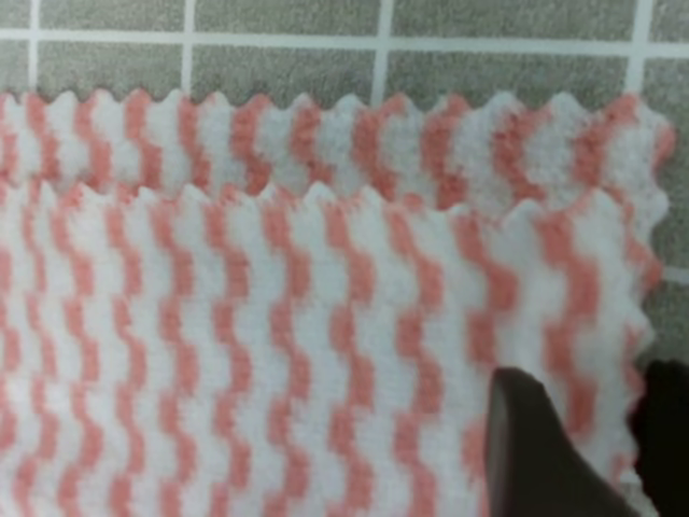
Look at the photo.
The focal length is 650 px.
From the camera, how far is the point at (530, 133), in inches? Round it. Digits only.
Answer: 5
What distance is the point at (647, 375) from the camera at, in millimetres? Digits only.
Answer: 124
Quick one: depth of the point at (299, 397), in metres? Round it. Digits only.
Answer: 0.15
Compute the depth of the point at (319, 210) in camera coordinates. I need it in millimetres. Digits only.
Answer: 144
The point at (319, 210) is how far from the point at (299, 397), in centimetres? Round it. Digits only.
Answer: 4
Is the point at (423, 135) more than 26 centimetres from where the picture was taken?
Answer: No.
